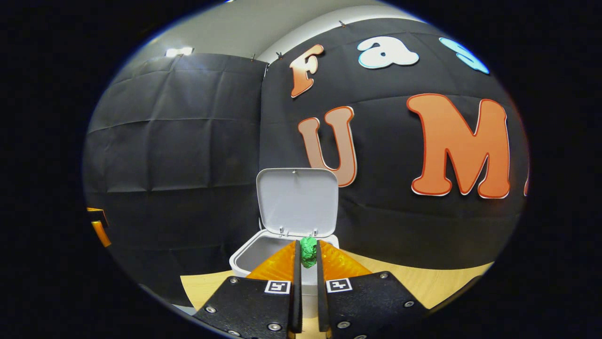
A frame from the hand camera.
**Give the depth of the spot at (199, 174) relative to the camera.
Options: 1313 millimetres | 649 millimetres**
649 millimetres

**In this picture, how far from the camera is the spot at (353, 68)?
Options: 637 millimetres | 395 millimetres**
395 millimetres

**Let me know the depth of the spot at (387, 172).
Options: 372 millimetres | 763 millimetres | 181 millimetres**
372 millimetres

